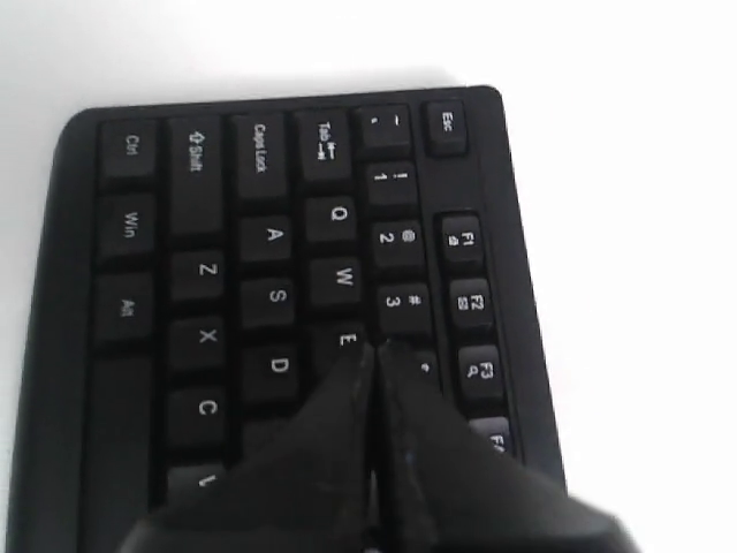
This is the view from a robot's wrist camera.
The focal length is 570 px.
Input: In the wrist view, how should the gripper be shifted to sit in line with the keyboard seen at (278,230)? Reply in plain English.
Output: For a straight-on approach to the keyboard seen at (278,230), shift the end effector 27 mm left and 23 mm up.
Input: How far forward along the gripper's axis does the keyboard seen at (278,230) sit relative to the gripper's fingertips? Reply in plain English.
Output: The gripper's remaining advance to be level with the keyboard seen at (278,230) is 53 mm.
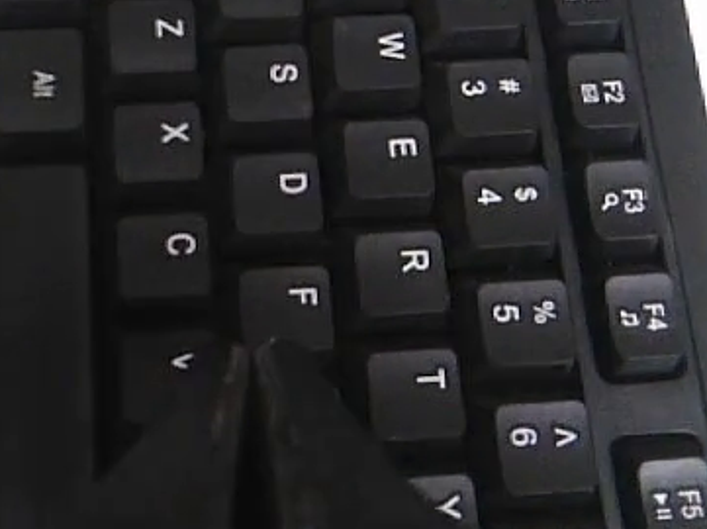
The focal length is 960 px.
Input: In the wrist view, how should the gripper be shifted to sit in line with the keyboard seen at (279,77)? Reply in plain English.
Output: For a straight-on approach to the keyboard seen at (279,77), shift the end effector 6 mm right and 35 mm up.
Input: How far forward along the gripper's axis does the keyboard seen at (279,77) sit relative to the gripper's fingertips? Reply in plain English.
Output: The gripper's remaining advance to be level with the keyboard seen at (279,77) is 57 mm.
